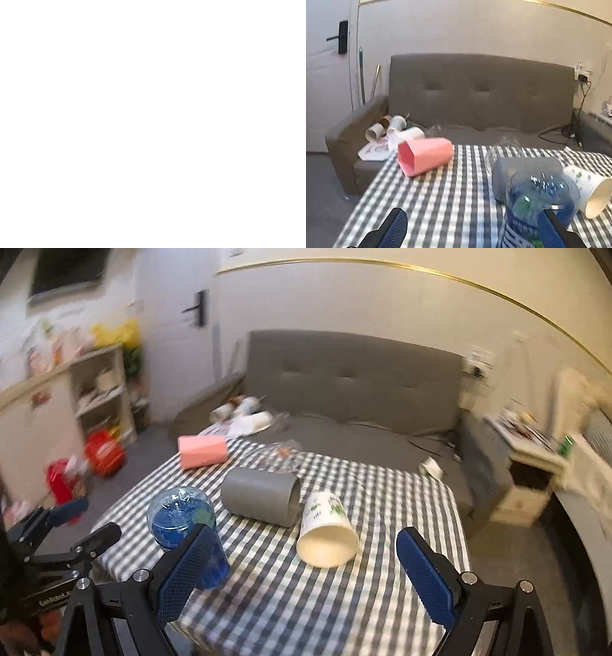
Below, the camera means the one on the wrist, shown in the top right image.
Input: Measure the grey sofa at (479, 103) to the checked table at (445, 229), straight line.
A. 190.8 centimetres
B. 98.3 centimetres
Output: B
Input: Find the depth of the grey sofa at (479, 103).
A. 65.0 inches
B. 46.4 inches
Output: B
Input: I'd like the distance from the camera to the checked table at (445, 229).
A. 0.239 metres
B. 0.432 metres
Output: A
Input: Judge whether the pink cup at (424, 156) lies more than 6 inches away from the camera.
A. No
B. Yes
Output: B
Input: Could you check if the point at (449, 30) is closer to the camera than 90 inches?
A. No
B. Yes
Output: B
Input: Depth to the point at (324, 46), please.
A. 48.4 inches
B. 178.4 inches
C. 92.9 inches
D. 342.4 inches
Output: A
